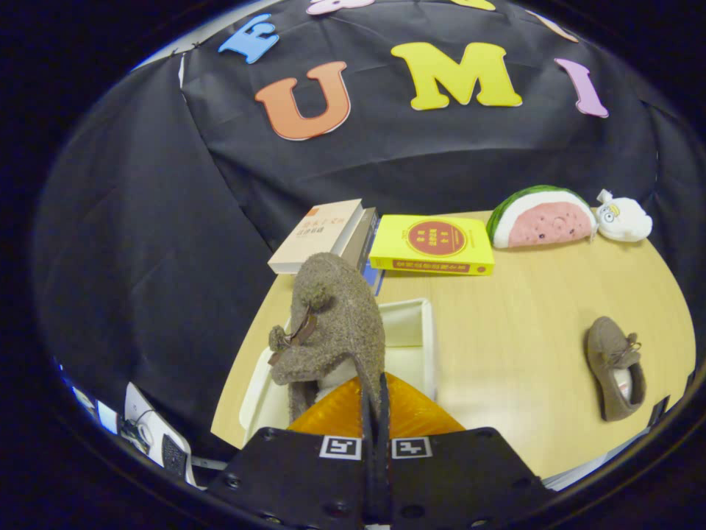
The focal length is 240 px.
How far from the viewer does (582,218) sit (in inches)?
13.81

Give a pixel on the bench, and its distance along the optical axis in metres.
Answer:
[518,346], 0.304 metres

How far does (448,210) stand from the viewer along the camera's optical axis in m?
0.767

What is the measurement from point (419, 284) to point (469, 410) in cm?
30.8

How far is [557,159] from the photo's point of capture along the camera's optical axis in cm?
49.5

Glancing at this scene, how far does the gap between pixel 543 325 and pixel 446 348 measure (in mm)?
192

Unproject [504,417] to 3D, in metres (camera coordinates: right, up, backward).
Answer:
(0.212, -0.259, -0.220)

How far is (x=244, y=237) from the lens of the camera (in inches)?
37.03

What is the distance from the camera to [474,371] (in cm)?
30.4

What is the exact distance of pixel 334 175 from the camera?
77.7 cm

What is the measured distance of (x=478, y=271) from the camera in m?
0.447

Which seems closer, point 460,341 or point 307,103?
point 460,341

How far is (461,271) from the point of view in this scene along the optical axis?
0.459 meters

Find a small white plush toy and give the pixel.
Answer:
(624, 218)

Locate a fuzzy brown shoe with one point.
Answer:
[334,324]

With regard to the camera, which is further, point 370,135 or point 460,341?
point 370,135

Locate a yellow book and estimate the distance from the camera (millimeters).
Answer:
(433, 245), 491 millimeters

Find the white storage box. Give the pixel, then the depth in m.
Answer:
[415,331], 0.299 m

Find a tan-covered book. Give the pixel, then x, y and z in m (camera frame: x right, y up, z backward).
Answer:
(315, 235), at (-0.090, 0.080, -0.564)

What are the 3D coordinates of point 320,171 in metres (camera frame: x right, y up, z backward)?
(-0.125, 0.378, -0.775)

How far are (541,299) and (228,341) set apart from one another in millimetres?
1101

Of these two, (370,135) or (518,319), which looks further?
(370,135)

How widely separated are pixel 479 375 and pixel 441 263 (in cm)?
26.1
